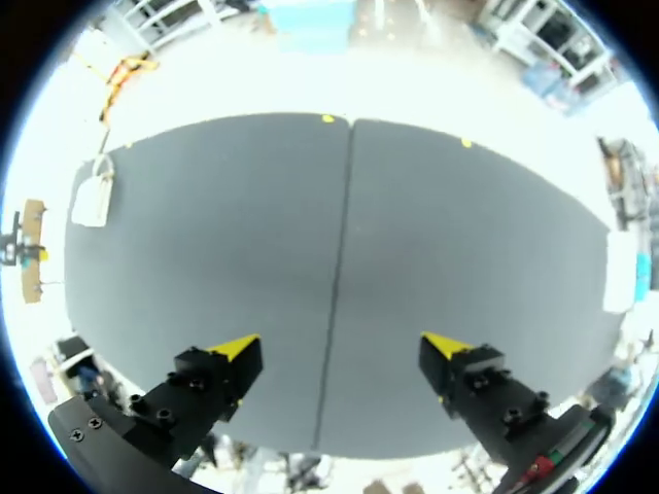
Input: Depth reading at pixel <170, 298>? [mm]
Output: Estimated at 332 mm.
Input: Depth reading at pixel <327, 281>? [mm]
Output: Estimated at 334 mm.
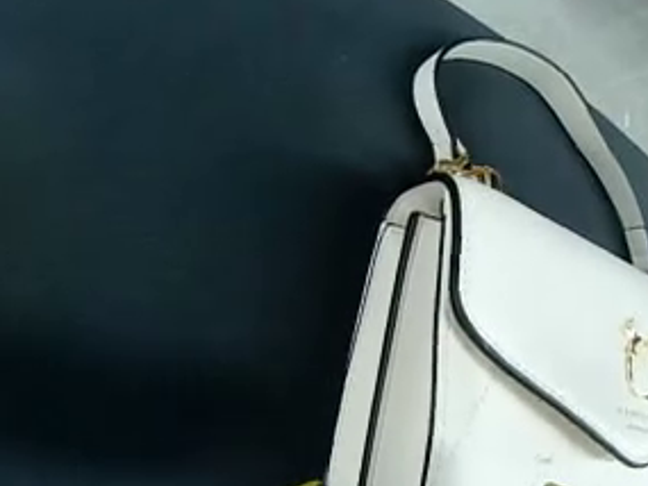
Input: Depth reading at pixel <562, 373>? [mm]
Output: Estimated at 134 mm.
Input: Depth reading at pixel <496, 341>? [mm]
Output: Estimated at 127 mm.
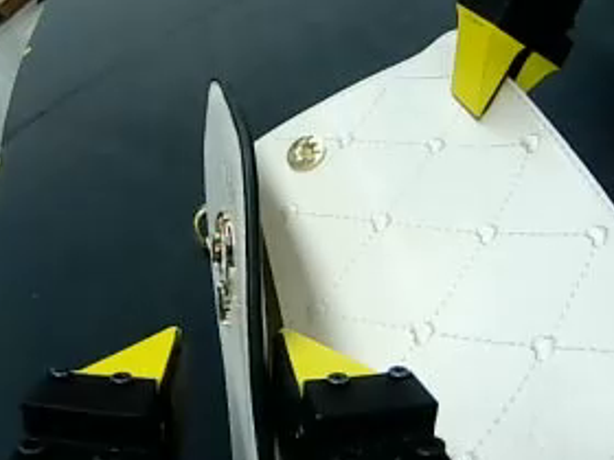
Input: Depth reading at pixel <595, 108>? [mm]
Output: Estimated at 221 mm.
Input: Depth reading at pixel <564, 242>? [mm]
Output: Estimated at 138 mm.
